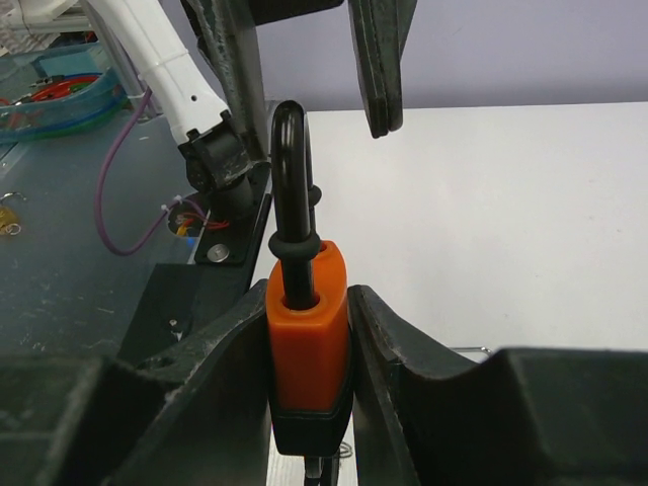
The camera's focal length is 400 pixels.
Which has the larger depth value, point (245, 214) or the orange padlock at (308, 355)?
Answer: That's point (245, 214).
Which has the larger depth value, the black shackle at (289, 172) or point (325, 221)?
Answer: That's point (325, 221).
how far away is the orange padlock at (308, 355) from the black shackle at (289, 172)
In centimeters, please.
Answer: It comes to 4.2 cm.
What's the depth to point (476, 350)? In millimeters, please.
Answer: Depth: 413 mm.
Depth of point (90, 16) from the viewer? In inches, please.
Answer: 25.1 in or so.
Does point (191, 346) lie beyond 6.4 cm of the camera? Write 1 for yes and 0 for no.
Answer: 1
